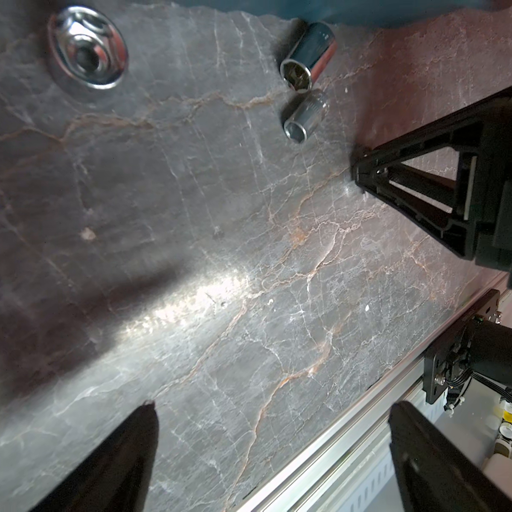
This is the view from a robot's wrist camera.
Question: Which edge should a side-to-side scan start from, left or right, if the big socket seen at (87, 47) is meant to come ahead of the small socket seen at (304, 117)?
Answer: left

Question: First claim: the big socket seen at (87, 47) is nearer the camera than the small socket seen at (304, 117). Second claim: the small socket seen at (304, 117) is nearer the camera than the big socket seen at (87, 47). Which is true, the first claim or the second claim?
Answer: the first claim

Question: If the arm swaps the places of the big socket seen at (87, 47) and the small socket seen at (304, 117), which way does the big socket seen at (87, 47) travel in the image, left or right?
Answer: right

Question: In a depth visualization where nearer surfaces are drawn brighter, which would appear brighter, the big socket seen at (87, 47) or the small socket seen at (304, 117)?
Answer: the big socket

